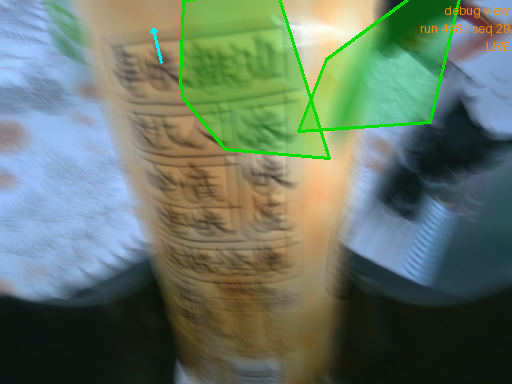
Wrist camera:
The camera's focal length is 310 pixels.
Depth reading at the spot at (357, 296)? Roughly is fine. 9 centimetres
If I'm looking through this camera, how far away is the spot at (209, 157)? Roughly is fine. 6 centimetres
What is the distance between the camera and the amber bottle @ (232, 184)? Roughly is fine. 7 centimetres
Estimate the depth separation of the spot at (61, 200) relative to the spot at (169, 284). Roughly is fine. 25 centimetres
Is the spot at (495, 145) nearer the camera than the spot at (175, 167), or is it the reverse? The spot at (175, 167)
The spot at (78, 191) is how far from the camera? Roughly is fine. 34 centimetres
